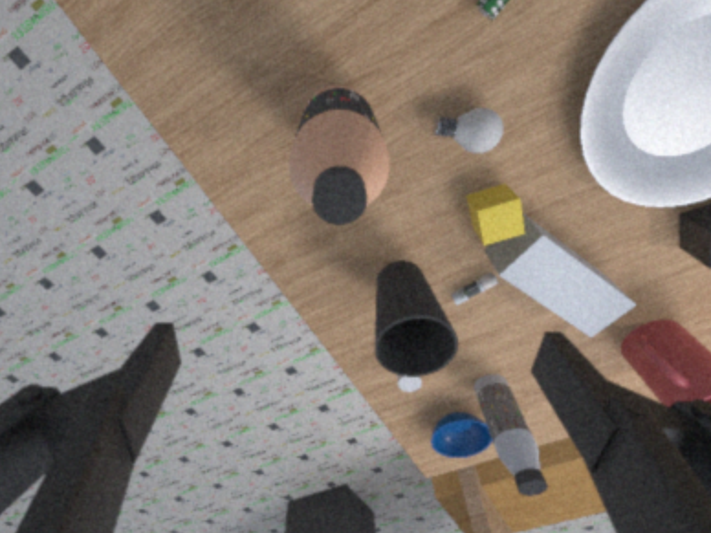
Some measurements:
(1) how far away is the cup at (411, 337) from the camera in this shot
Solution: 421 mm
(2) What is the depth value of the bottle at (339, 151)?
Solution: 230 mm
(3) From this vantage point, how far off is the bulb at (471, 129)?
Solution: 340 mm
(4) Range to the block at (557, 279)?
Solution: 407 mm
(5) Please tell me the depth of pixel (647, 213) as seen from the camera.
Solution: 427 mm
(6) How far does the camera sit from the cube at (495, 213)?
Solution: 377 mm
